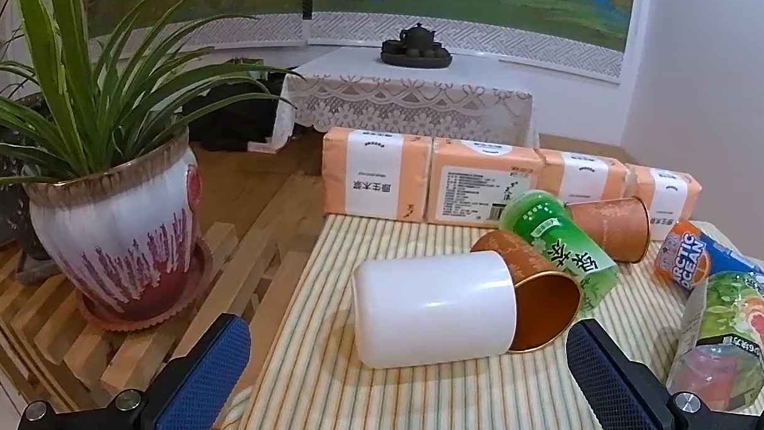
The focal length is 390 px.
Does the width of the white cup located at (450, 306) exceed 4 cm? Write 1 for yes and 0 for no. 1
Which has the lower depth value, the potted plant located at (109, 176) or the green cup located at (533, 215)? potted plant
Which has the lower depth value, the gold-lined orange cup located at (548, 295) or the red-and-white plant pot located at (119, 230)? red-and-white plant pot
